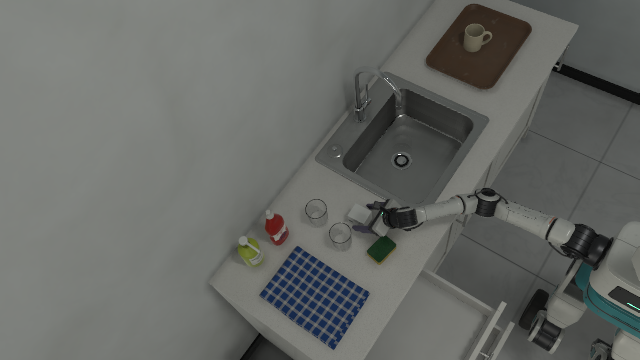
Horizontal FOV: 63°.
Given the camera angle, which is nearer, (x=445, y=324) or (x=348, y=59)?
(x=445, y=324)

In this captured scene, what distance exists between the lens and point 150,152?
4.386 feet

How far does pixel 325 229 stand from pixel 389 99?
655mm

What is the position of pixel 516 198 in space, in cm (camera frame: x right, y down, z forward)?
(109.4, 10.3, 290.7)

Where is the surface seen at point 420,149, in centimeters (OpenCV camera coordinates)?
(43.9, -13.3, 228.2)

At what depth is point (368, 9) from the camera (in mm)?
1953

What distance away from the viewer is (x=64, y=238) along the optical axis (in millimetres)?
1232

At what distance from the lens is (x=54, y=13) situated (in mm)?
948

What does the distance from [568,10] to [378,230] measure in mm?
1979

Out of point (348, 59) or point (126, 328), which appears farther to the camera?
point (348, 59)

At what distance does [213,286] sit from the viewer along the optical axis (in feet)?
6.379

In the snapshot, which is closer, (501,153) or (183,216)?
(183,216)

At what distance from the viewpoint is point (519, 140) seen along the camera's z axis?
2.903 metres

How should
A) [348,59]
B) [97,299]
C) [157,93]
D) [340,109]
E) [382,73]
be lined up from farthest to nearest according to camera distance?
[340,109], [348,59], [382,73], [97,299], [157,93]

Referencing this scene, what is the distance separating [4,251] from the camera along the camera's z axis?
3.634ft

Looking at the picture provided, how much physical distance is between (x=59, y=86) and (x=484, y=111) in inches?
63.90

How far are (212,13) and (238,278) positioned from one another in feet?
3.290

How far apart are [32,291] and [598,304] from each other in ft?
5.413

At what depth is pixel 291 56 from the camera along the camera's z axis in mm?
1669

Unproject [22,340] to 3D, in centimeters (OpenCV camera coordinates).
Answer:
(-72.8, 39.3, 127.9)

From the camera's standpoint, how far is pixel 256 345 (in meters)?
2.670

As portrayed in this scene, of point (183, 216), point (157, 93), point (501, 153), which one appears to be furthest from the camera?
point (501, 153)

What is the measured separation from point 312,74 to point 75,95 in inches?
36.40
